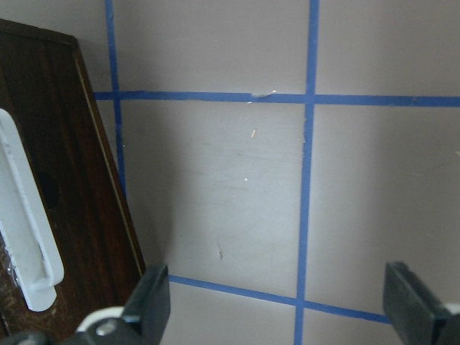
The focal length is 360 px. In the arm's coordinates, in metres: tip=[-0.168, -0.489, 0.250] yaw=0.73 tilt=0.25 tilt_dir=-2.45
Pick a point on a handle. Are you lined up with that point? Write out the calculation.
Handle: at (24, 226)
Spot straight below the gripper: (320, 176)
Gap right in the picture ≈ -0.245 m
Gap up in the picture ≈ -0.026 m
Picture right, in the arm's axes = (cos(yaw), sin(yaw)) = (cos(0.73), sin(0.73)) = (0.745, 0.667)
Picture up, in the arm's axes = (-sin(yaw), cos(yaw)) = (-0.667, 0.745)
Move = gap right · picture right + gap up · picture up = -0.245 · (0.745, 0.667) + (-0.026) · (-0.667, 0.745) = (-0.165, -0.183) m
Target = tip + move = (-0.168, -0.489) + (-0.165, -0.183) = (-0.333, -0.672) m
Length of the move = √((-0.165)² + (-0.183)²) = 0.246 m
Lined up (within 0.02 m)? 0.246 ≥ 0.02, so no
